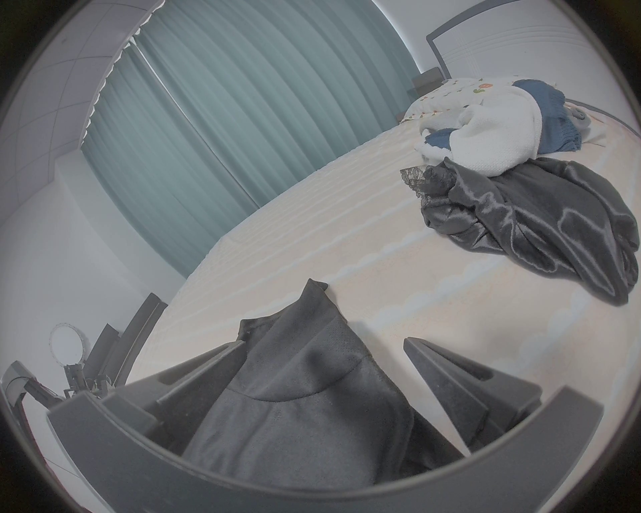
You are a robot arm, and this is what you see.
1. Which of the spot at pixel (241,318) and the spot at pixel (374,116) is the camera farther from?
the spot at pixel (374,116)
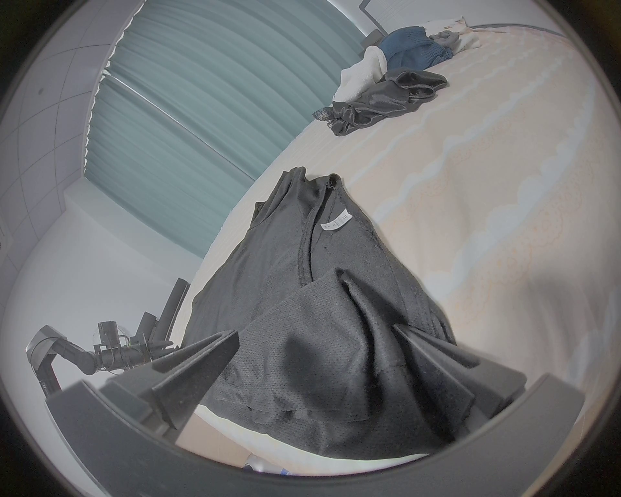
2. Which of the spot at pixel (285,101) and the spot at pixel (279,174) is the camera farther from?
the spot at pixel (285,101)
